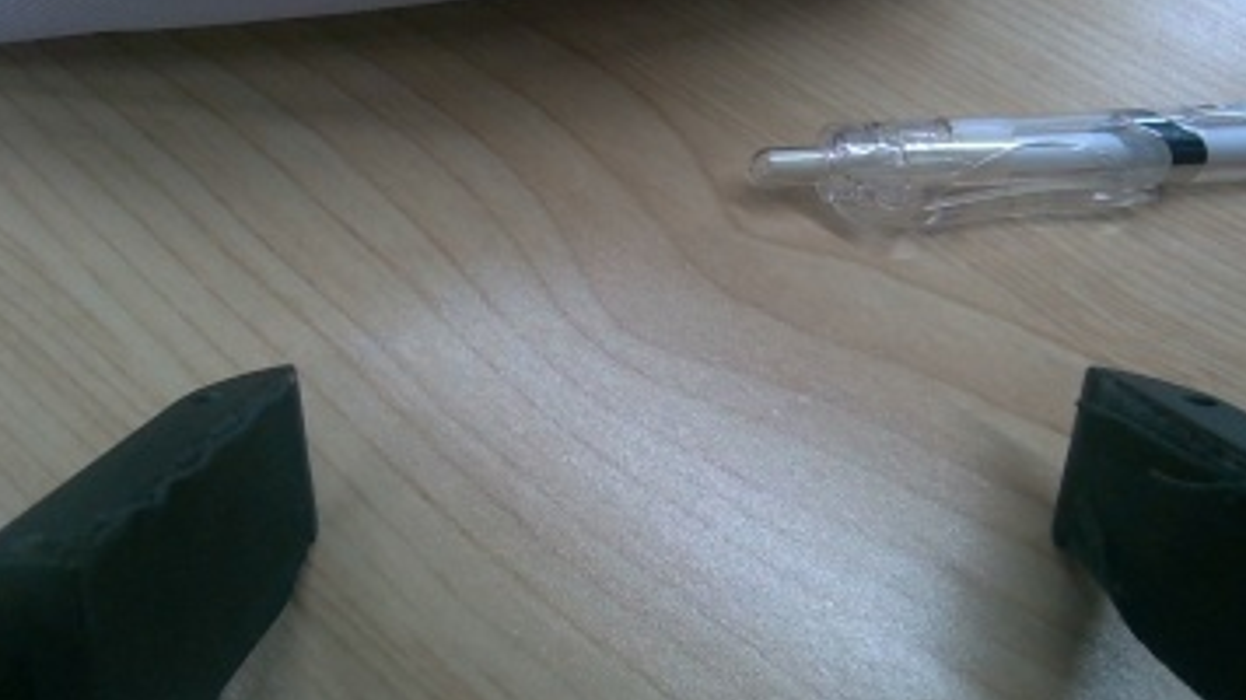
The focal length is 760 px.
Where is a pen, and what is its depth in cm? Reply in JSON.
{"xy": [911, 173], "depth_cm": 11.1}
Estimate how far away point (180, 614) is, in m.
0.063
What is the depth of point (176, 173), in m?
0.121
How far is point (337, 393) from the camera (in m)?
0.104
